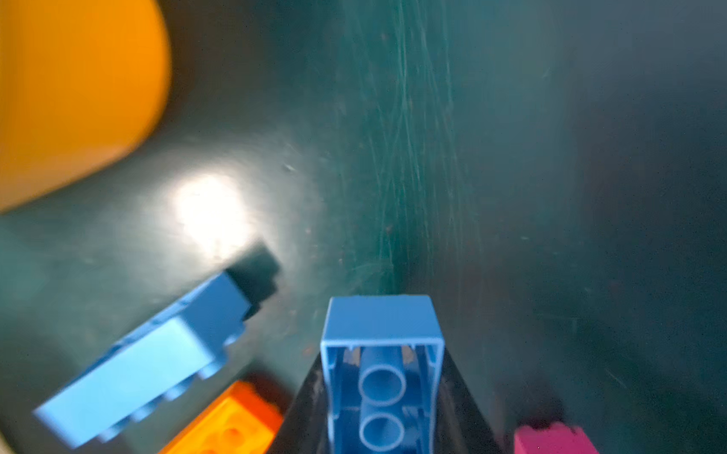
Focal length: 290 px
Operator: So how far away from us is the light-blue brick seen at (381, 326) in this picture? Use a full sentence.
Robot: The light-blue brick seen at (381, 326) is at a depth of 8.2 centimeters.
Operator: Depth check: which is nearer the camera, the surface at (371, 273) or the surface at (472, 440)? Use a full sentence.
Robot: Measured from the camera, the closer of the surface at (371, 273) and the surface at (472, 440) is the surface at (472, 440).
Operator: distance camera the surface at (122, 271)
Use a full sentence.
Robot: Looking through the camera, the surface at (122, 271) is about 12.7 centimeters away.
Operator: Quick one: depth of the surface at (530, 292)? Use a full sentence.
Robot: The surface at (530, 292) appears at a camera distance of 13.0 centimeters.
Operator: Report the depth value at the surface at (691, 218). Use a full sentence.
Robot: The surface at (691, 218) sits 11.9 centimeters from the camera.
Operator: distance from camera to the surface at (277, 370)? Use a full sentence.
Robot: The distance between the lens and the surface at (277, 370) is 14.3 centimeters.
